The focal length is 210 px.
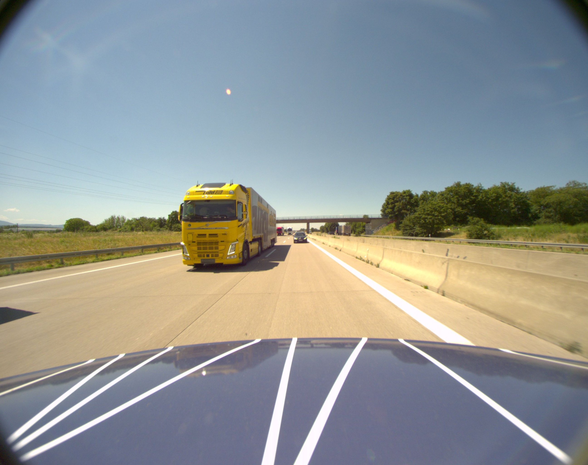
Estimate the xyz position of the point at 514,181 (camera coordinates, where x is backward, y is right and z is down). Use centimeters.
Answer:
(-5398, 5744, -1389)

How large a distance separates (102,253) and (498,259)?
20344mm

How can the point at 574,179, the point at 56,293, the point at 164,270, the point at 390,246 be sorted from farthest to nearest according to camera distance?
the point at 574,179, the point at 390,246, the point at 164,270, the point at 56,293

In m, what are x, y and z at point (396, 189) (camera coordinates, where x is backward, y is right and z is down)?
(-62.85, 30.96, -13.67)

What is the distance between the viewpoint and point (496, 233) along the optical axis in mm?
31099

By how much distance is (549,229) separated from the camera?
93.7ft

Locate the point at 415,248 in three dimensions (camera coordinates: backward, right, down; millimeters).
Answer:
(-9900, 5754, 642)

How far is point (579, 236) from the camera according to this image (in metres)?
22.9

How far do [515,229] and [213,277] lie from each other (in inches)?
1802

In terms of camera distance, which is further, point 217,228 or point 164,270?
point 164,270

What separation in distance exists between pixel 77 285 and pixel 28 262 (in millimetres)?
6054

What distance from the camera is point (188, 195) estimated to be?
8881mm

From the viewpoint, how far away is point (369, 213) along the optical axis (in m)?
70.9

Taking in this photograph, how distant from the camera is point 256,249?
12.4m

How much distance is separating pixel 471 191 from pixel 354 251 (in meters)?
63.5

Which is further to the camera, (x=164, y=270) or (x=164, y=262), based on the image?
(x=164, y=262)

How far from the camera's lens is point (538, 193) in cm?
5206

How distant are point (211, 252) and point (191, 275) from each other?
3.91ft

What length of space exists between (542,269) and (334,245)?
46.9 ft

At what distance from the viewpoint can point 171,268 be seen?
10199 millimetres

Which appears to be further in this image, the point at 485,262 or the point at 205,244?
the point at 205,244

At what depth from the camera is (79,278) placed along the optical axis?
339 inches

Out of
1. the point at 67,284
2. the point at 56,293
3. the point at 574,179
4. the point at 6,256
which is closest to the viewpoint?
the point at 6,256
